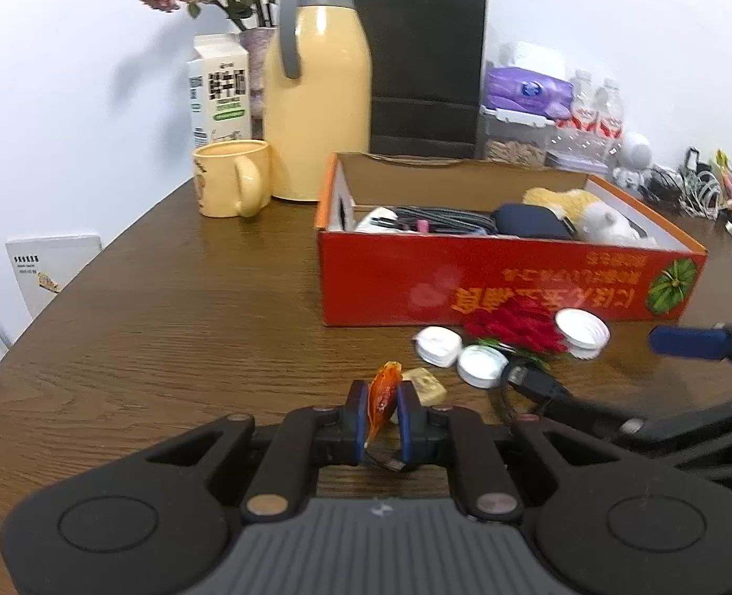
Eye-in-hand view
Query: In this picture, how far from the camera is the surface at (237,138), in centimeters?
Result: Approximately 52.4 cm.
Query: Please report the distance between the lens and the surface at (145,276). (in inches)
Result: It's roughly 12.7 in from the lens.
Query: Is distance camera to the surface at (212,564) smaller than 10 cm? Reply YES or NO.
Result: YES
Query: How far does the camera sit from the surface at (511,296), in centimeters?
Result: Looks like 25.3 cm.
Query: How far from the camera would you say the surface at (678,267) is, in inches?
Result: It's about 9.6 in away.
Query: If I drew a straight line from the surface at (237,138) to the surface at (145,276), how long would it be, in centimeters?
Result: I get 29.4 cm.
